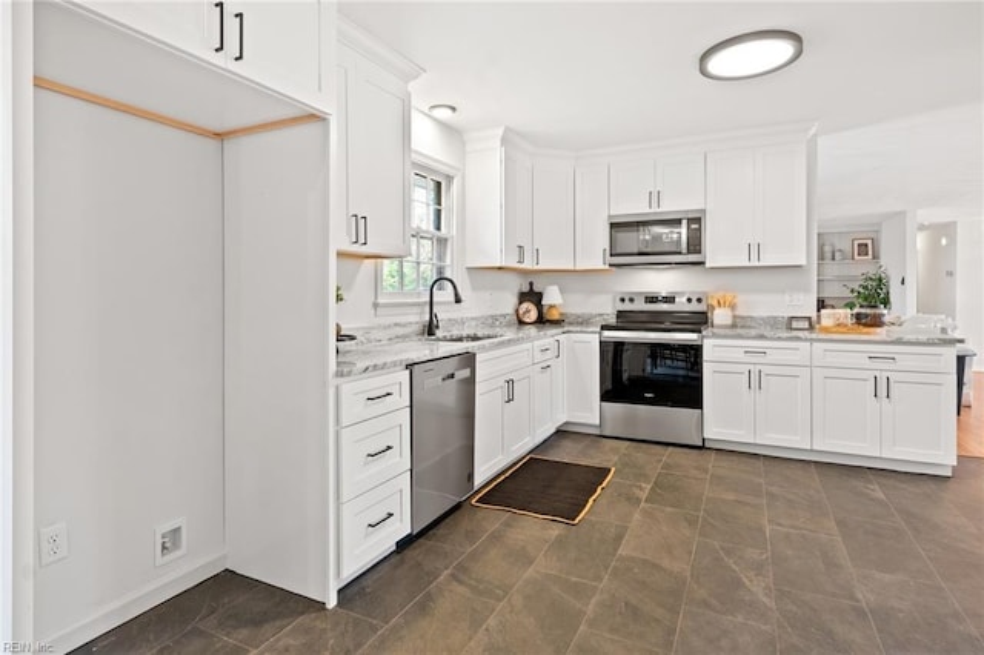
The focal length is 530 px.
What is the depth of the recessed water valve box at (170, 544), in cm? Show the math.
Endpoints: (183, 518), (155, 565)
True size ≈ 20.7 cm
Size in the image = sqrt((183 - 155)^2 + (565 - 518)^2) = 55 px
Distance from the camera = focal length * true size / size in the image = 530 * 20.7 / 55 = 199.5 cm
